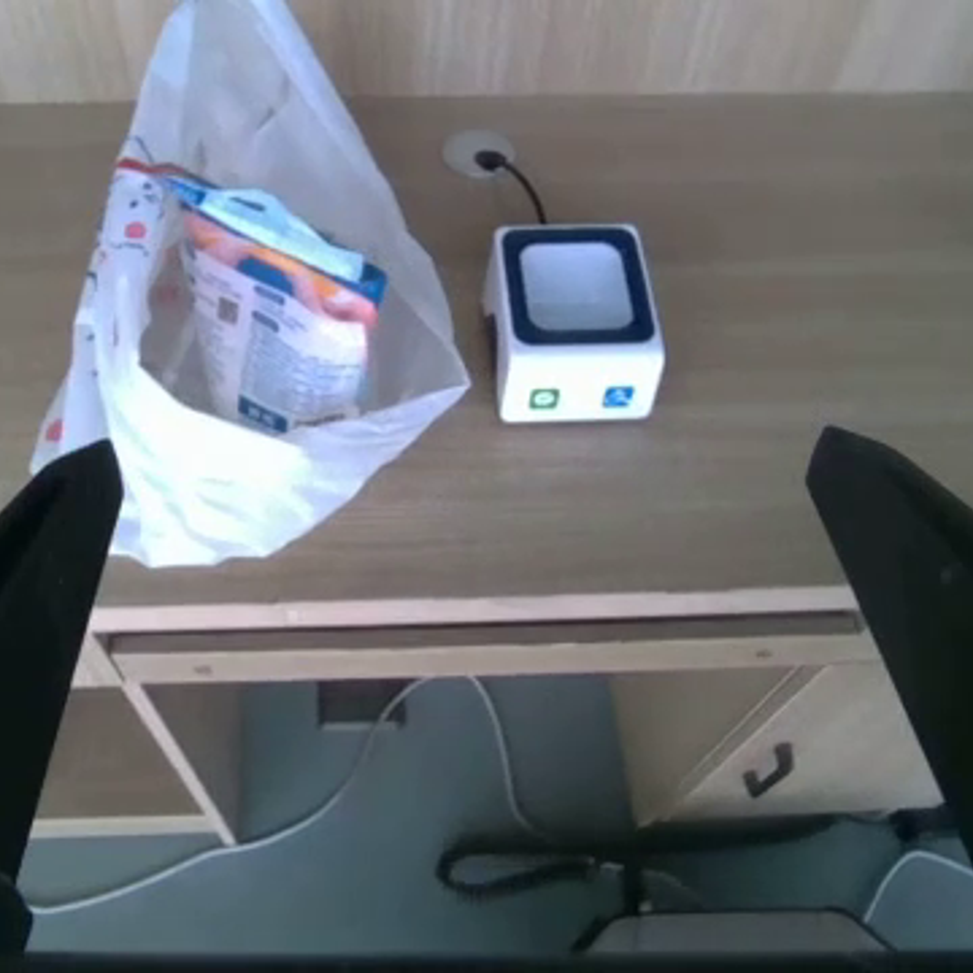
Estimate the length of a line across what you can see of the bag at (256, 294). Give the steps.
Actual size: about 20.1 cm
Edge pixels: (98, 249), (454, 351)
Size in pixels = sqrt((454 - 98)^2 + (351 - 249)^2) = 370 px
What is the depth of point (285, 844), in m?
1.11
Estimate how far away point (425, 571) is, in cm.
50.3
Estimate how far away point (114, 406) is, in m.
0.43
